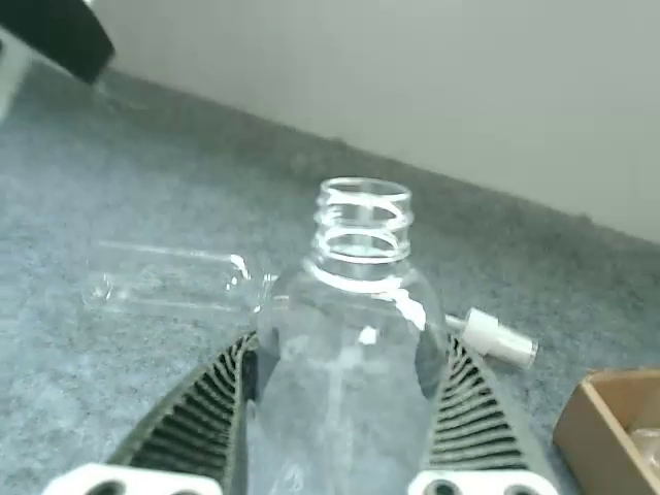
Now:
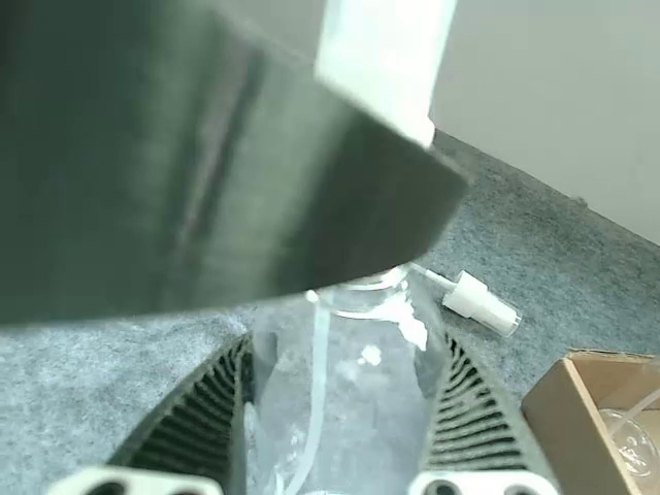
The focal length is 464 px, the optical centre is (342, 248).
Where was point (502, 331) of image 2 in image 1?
[521, 363]
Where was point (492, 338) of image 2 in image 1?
[512, 372]
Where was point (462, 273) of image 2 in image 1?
[471, 310]
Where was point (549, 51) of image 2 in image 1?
[520, 83]
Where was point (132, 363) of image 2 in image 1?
hidden
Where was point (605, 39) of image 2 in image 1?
[571, 63]
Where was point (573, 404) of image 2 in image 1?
[599, 429]
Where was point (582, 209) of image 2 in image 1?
[586, 224]
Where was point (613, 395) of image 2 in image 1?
[644, 413]
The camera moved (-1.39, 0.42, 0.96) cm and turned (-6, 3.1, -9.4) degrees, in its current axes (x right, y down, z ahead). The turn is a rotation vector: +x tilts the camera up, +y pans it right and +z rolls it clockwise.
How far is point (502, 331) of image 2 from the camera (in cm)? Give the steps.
Match in image 1: (521, 363)
Lens distortion: small
Without the rotation = (521, 363) rotated by (6, -3.1, 9.4) degrees = (473, 336)
Disparity in x = 473 - 502 = -29 px
Pixels from centre = 473 - 342 = 131 px
Depth = (focal length × move right - pixels from centre × move ahead) / disparity = (464 × (-1.39) - 131 × 0.96) / (-29) = (-644.96 - 125.76) / (-29) = -770.72 / (-29) = 26.6 cm
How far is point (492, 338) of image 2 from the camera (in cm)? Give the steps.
Match in image 1: (512, 372)
Lens distortion: small
Without the rotation = (512, 372) rotated by (6, -3.1, 9.4) degrees = (463, 343)
Disparity in x = 463 - 492 = -29 px
Pixels from centre = 463 - 342 = 121 px
Depth = (focal length × move right - pixels from centre × move ahead) / disparity = (464 × (-1.39) - 121 × 0.96) / (-29) = (-644.96 - 116.16) / (-29) = -761.12 / (-29) = 26.2 cm
